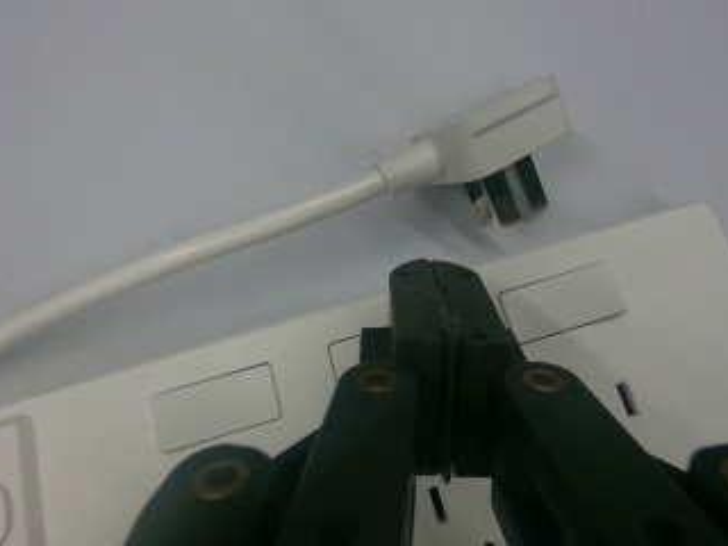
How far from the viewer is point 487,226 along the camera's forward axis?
15.3 centimetres

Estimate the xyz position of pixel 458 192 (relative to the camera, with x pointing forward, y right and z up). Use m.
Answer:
(0.157, 0.030, 0.026)

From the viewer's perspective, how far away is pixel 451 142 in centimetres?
12.5

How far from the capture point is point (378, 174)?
0.132 m

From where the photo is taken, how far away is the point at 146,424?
0.120 metres

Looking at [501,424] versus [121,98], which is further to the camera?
[121,98]

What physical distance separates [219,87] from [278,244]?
2.45 inches

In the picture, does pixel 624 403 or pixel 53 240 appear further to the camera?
pixel 53 240

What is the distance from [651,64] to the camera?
0.542ft

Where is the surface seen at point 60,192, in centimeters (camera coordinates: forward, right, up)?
(16.5, -9.9, 2.6)

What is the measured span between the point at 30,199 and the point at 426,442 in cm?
15.6

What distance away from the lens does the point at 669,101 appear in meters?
0.161

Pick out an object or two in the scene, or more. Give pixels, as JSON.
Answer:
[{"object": "white cord", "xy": [174, 260]}]

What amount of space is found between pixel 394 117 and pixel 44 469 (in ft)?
0.454

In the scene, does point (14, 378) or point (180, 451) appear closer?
point (180, 451)

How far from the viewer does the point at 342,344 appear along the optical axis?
12.1 centimetres

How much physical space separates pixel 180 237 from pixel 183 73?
61mm

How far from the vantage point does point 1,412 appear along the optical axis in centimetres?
12.3
